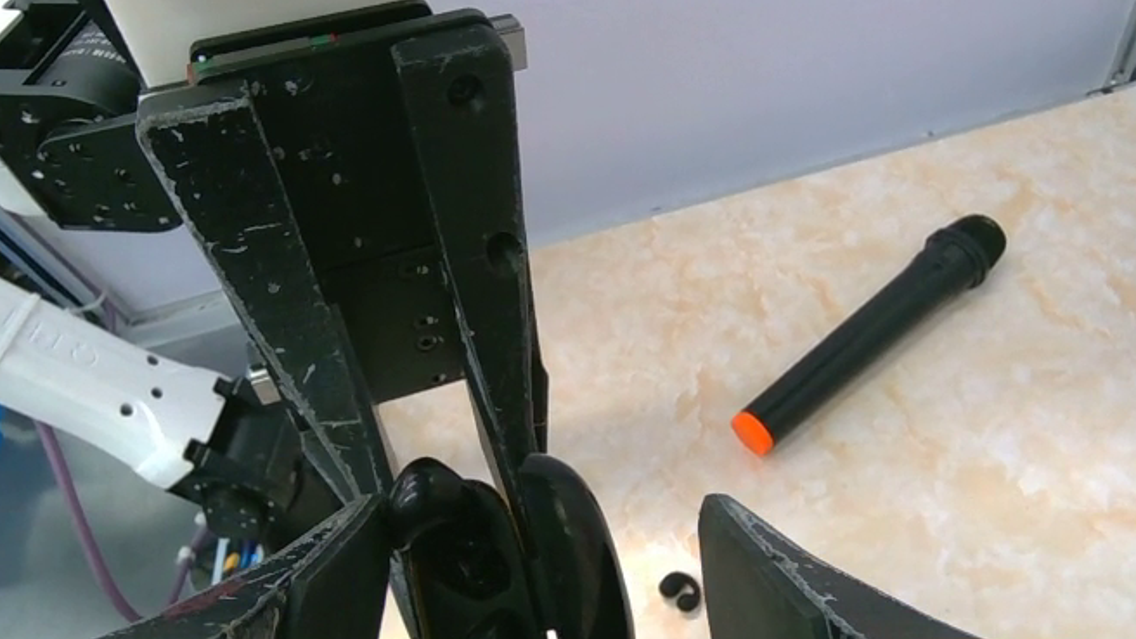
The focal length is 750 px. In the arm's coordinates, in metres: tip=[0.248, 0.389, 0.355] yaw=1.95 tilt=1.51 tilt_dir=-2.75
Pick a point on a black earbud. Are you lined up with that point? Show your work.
Black earbud: at (681, 587)
Going straight down, the gripper lands at: (546, 510)
Gap right in the picture ≈ 0.010 m
Gap up in the picture ≈ 0.121 m (as if seen from straight overhead; perspective puts the point's pixel below the landing spot)
Picture right, in the arm's axes = (cos(yaw), sin(yaw)) = (cos(1.95), sin(1.95)) = (-0.370, 0.929)
Picture up, in the arm's axes = (-sin(yaw), cos(yaw)) = (-0.929, -0.370)
Move = gap right * picture right + gap up * picture up = 0.010 * (-0.370, 0.929) + 0.121 * (-0.929, -0.370) = (-0.116, -0.035) m
Goal = tip + move = (0.248, 0.389) + (-0.116, -0.035) = (0.132, 0.354) m
Length of the move = sqrt((-0.116)^2 + (-0.035)^2) = 0.121 m
Lined up (within 0.02 m)? 0.121 >= 0.02, so no
